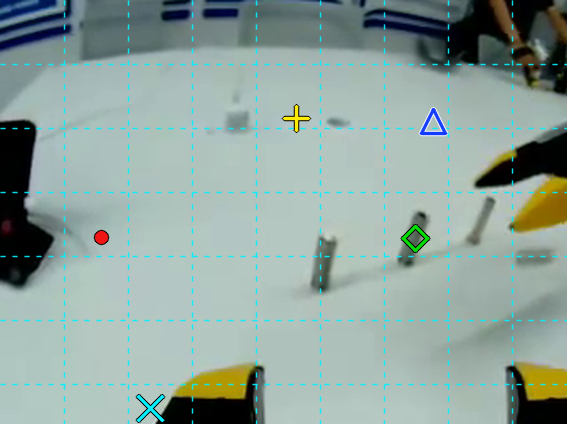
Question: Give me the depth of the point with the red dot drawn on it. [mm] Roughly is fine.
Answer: 333

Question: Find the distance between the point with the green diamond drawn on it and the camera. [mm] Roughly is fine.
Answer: 304

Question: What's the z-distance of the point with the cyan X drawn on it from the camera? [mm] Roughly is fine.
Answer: 206

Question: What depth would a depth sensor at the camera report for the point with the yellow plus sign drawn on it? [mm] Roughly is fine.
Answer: 576

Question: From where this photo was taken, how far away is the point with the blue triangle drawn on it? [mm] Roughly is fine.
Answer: 625

